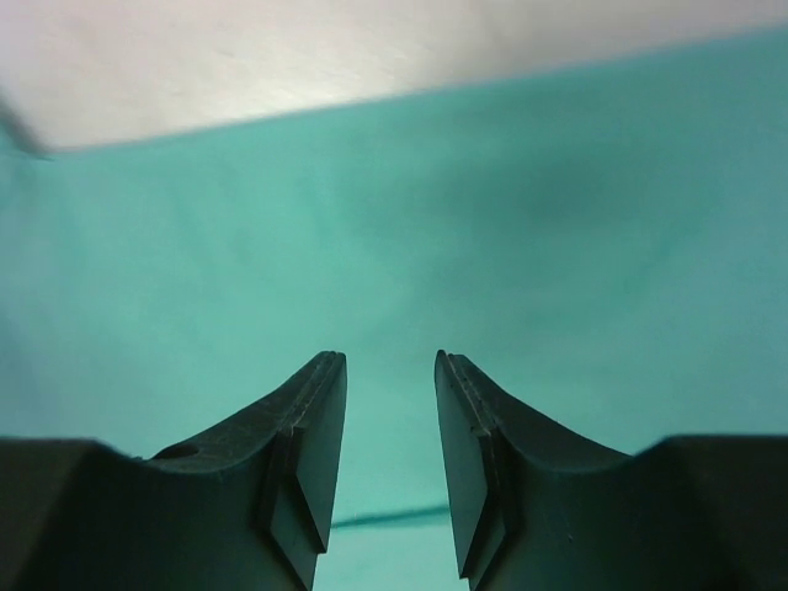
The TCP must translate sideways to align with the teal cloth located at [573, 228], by 8 centimeters to the right.
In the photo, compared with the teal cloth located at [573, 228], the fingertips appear lower.
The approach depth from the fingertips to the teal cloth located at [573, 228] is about 7 centimeters.
